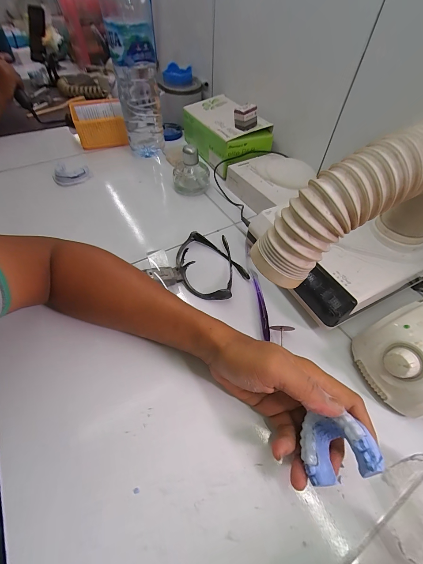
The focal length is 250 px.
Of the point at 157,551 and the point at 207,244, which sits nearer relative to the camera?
the point at 157,551

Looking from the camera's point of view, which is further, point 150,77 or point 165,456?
point 150,77

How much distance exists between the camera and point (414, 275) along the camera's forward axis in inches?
12.66

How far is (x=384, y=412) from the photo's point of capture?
0.279 meters

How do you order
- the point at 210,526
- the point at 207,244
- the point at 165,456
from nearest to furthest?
1. the point at 210,526
2. the point at 165,456
3. the point at 207,244

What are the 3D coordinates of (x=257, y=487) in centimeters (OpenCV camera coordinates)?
(4.3, 19.2, 23.6)

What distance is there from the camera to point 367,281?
0.309m

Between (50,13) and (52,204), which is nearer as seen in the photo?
(52,204)

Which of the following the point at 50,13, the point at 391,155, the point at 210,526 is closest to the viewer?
the point at 391,155

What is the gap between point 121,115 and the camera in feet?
2.050

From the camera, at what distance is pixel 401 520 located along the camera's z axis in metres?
0.225

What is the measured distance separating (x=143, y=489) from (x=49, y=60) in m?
1.364

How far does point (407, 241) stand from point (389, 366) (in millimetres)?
167

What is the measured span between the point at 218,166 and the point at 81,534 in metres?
0.572

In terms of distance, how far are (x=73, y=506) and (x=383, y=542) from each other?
27.0 centimetres

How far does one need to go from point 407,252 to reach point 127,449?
40.0 centimetres

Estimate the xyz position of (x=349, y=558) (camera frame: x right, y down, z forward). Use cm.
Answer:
(11.4, 22.8, 20.9)

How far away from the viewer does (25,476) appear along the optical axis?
0.776 ft

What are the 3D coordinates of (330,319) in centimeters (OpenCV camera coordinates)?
(14.4, 4.5, 30.6)

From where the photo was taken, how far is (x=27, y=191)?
0.574m

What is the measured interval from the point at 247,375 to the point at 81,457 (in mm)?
183

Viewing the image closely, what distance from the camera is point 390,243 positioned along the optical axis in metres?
0.328

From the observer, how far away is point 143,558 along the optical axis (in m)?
0.206
